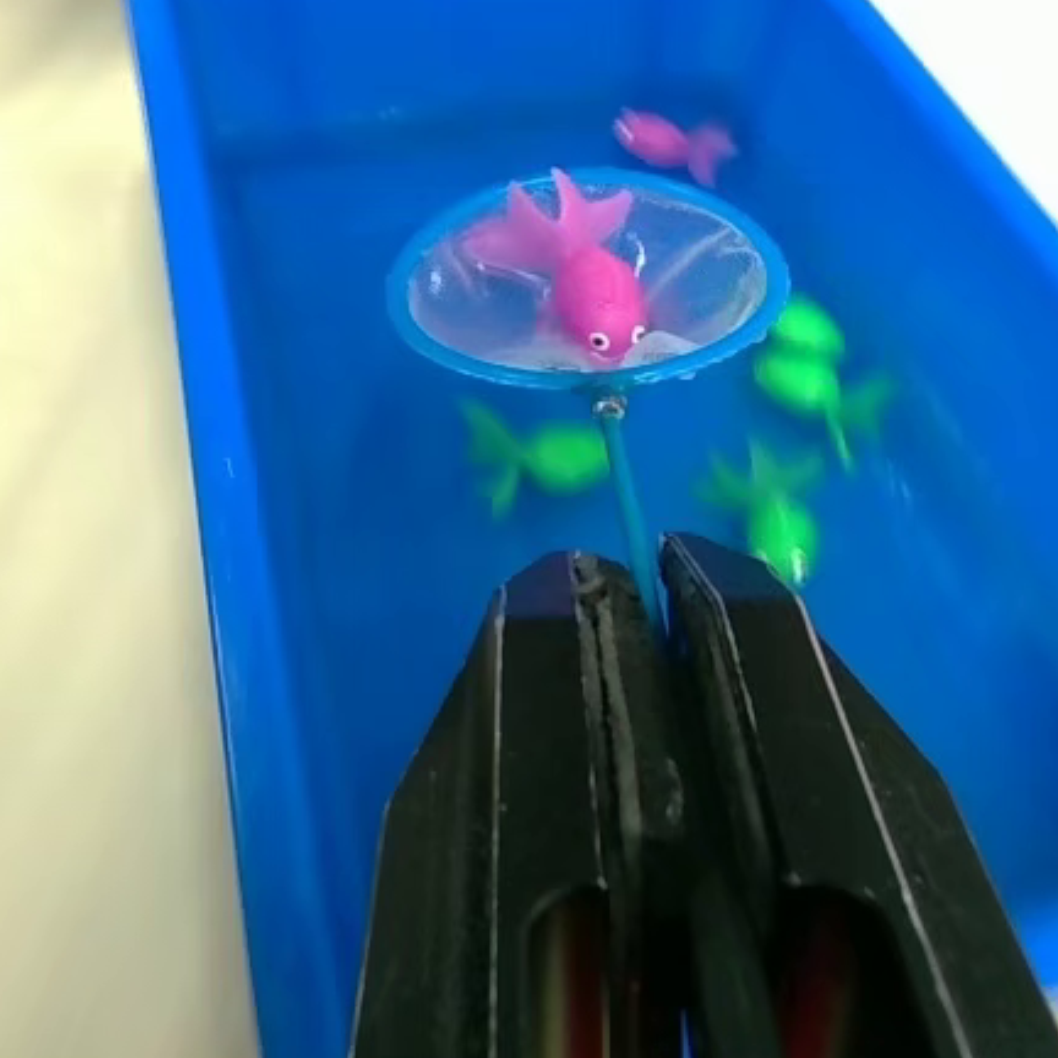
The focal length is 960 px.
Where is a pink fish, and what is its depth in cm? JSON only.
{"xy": [650, 135], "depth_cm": 31.3}
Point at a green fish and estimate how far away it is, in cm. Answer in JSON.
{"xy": [780, 527], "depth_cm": 23.9}
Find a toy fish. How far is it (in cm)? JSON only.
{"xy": [802, 380], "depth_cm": 26.3}
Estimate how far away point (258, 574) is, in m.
0.160
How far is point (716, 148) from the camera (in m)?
0.318
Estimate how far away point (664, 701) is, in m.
0.070
